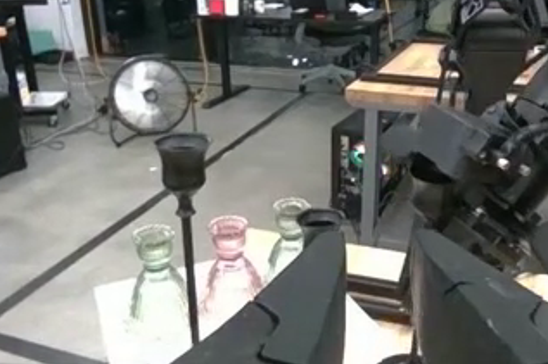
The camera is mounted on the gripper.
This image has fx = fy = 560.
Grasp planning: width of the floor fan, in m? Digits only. 0.52
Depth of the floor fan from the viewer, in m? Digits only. 3.70
